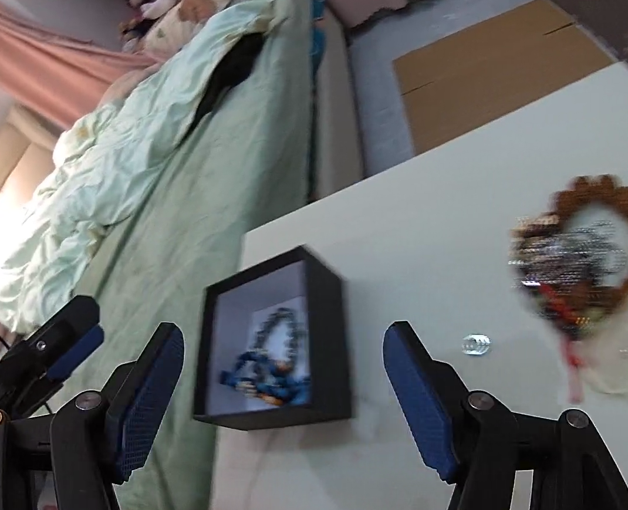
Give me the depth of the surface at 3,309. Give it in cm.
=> 93.6
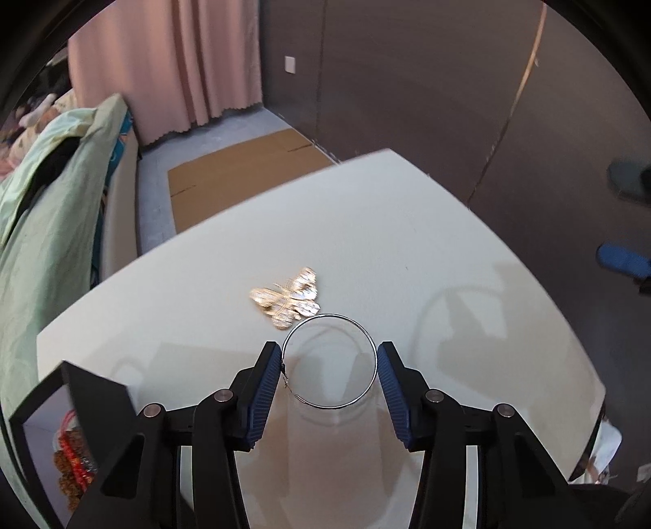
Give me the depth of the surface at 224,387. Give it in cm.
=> 12.2
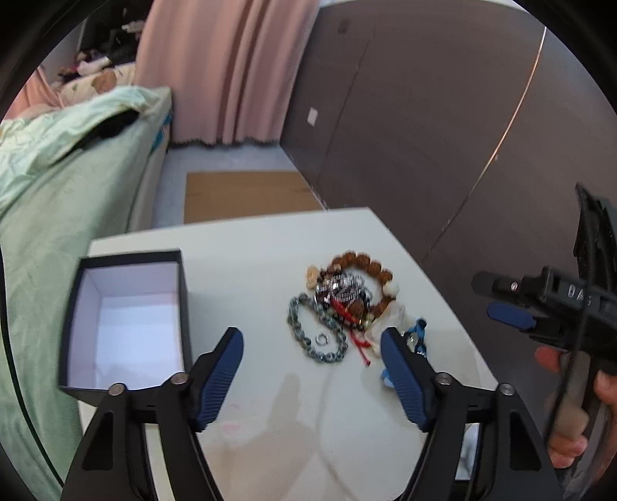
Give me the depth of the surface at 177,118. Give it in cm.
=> 107.6
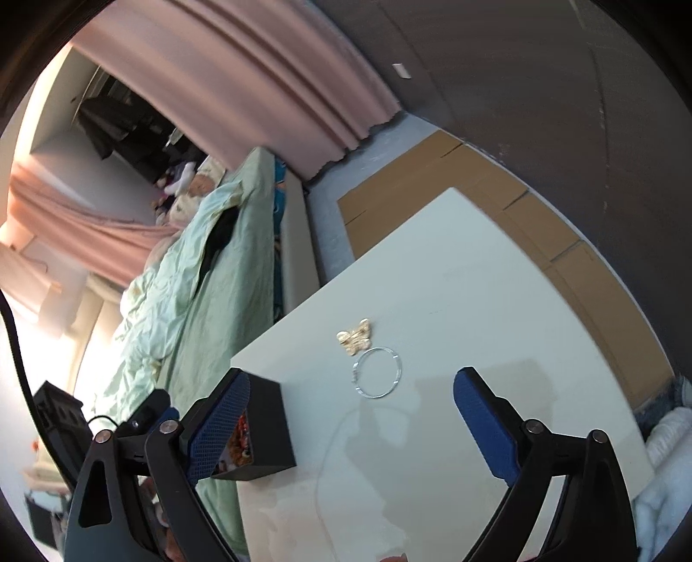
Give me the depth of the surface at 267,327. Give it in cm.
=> 56.5
